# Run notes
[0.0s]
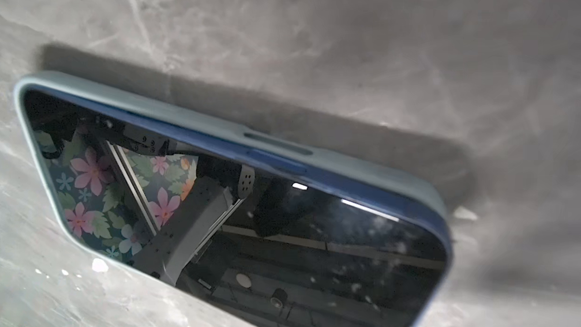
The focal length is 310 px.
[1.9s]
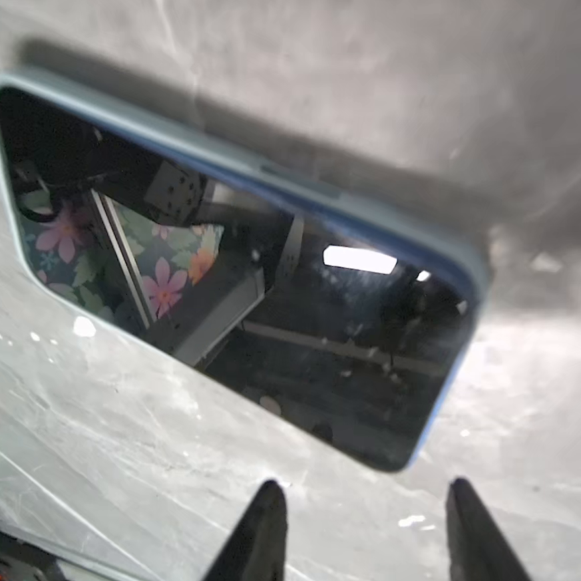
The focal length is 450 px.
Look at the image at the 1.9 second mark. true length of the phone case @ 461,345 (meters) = 0.149
